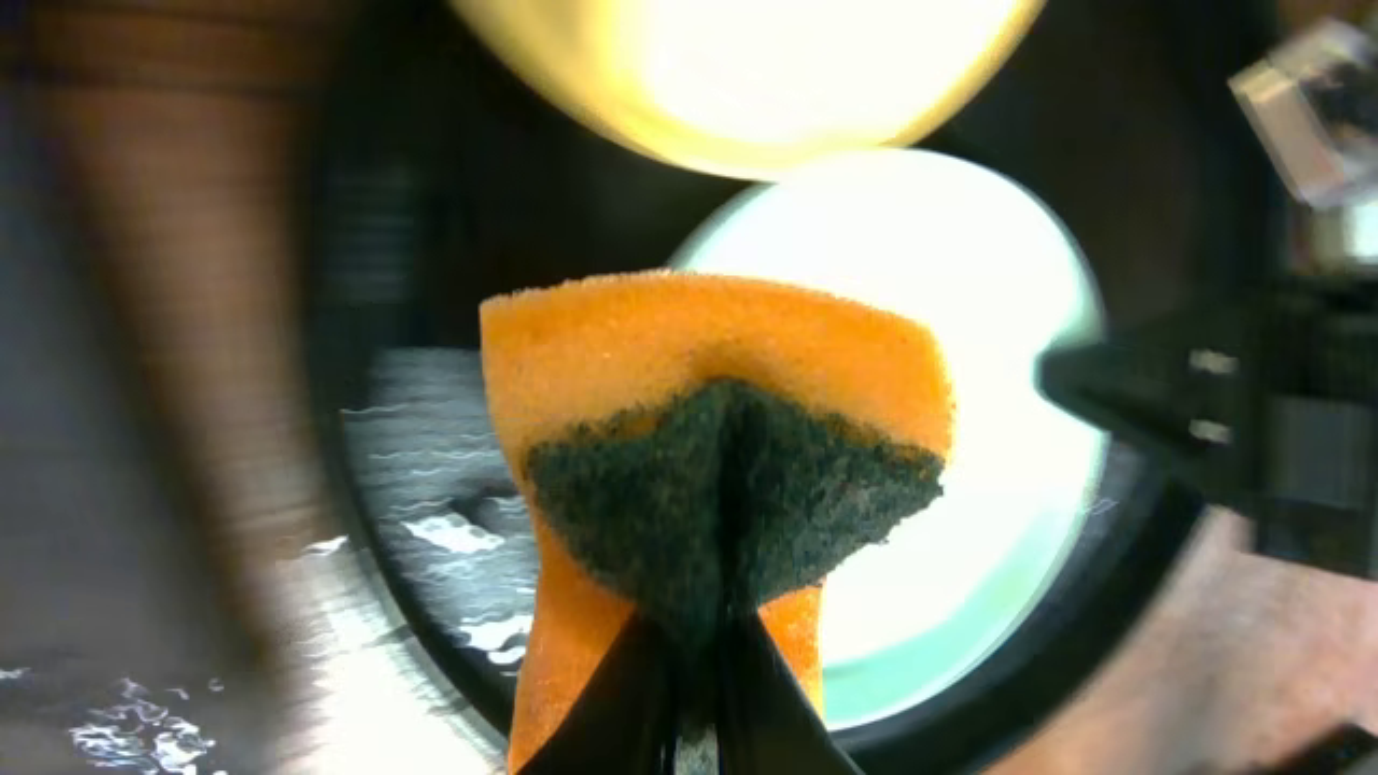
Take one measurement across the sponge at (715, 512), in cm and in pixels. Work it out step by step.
True size: about 5.3 cm
Opposite edges: (534, 524), (930, 499)
Size in pixels = sqrt((930 - 534)^2 + (524 - 499)^2) = 397 px
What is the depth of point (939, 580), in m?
0.265
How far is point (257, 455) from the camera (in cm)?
16.6
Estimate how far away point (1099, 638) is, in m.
0.306
